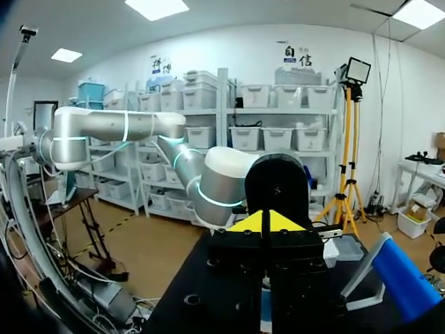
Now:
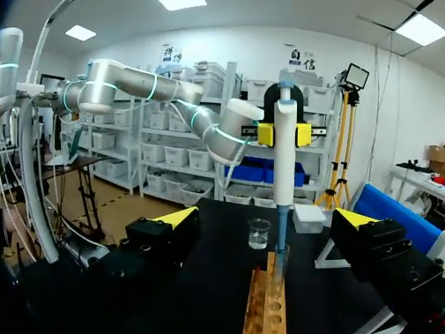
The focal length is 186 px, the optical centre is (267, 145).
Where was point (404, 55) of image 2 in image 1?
[402, 40]
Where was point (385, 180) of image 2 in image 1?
[395, 173]
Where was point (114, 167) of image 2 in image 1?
[116, 189]
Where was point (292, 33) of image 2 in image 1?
[285, 29]
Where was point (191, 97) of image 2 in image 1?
[173, 130]
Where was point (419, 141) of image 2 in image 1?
[425, 129]
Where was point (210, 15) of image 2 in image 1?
[195, 20]
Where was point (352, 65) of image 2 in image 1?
[352, 59]
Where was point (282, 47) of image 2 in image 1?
[275, 44]
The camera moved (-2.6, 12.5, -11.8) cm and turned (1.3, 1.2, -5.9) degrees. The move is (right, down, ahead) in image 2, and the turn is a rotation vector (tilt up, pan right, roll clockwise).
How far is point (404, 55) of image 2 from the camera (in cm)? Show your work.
Match in image 1: (402, 40)
Lens distortion: too large to triangulate
Depth ≈ 221.6 cm
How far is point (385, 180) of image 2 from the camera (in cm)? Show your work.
Match in image 1: (395, 173)
Lens distortion: too large to triangulate
Depth ≈ 247.6 cm
